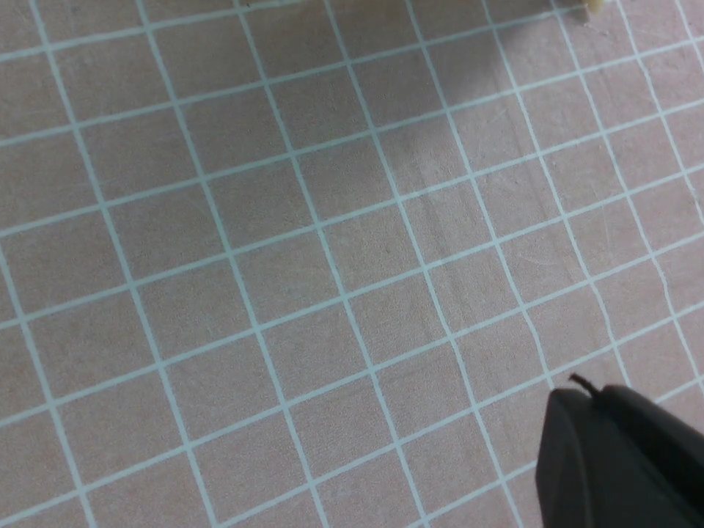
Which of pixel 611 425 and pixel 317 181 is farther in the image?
pixel 317 181

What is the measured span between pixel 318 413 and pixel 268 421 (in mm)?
26

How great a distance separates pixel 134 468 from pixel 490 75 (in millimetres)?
299

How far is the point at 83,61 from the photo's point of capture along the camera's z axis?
0.32 meters

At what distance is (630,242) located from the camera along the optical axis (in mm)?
420

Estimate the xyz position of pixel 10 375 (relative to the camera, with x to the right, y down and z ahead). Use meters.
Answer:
(-0.152, 0.049, 0.291)

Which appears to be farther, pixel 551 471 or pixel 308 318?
pixel 308 318

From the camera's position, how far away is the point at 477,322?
1.230 feet

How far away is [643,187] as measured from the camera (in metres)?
0.43

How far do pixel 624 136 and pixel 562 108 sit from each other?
1.87 inches

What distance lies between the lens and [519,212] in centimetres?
39.9

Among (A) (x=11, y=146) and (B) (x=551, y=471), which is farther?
(A) (x=11, y=146)

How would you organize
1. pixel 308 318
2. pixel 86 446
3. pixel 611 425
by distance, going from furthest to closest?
1. pixel 308 318
2. pixel 86 446
3. pixel 611 425

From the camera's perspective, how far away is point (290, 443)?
32.7 cm

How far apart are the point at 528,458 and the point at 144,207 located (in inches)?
9.65

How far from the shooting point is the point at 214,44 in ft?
1.15

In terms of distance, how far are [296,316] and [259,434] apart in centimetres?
6.2

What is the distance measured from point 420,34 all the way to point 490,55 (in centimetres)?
4.8

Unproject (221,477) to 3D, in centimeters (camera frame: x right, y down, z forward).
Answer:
(-6.2, 10.2, 31.3)

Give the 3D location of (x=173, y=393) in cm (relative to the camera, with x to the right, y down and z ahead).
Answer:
(-8.5, 6.2, 31.3)

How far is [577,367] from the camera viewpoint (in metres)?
0.39

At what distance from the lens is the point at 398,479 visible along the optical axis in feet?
1.12

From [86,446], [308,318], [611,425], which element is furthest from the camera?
[308,318]
